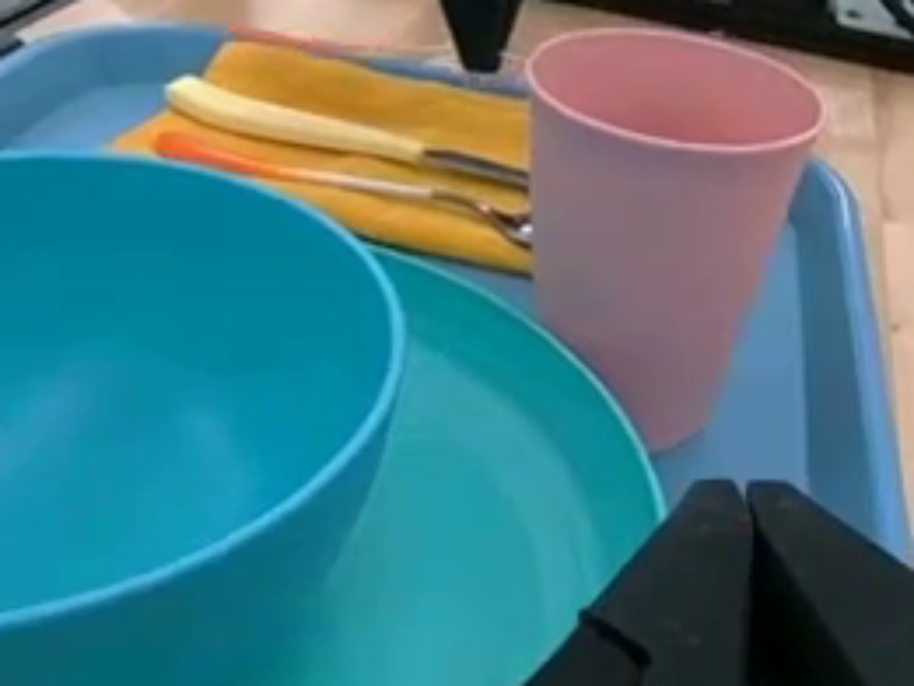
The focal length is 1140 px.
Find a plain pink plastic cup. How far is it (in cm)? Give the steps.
Position in the image: (695, 99)
Edge pixels: (534, 185), (760, 272)
Span in the image = sqrt((760 - 534)^2 + (272 - 185)^2) = 242 px
Real span: about 6.7 cm
Depth = focal length * real span / span in the image = 1140 * 6.7 / 242 = 31.6 cm
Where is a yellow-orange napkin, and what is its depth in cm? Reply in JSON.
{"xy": [453, 117], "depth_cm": 48.0}
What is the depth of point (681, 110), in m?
0.34
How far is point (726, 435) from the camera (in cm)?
35.6
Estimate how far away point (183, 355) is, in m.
0.28
